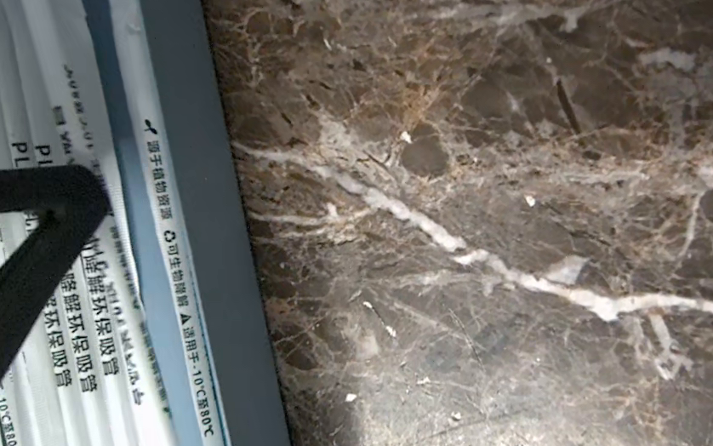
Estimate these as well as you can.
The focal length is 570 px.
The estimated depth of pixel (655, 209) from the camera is 0.17 m.
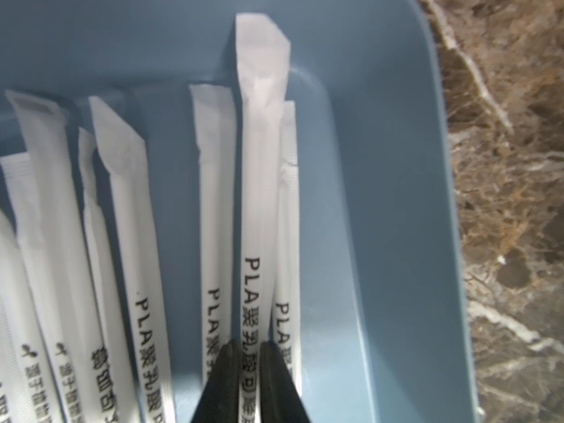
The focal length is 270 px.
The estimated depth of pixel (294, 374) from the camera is 0.10 m.
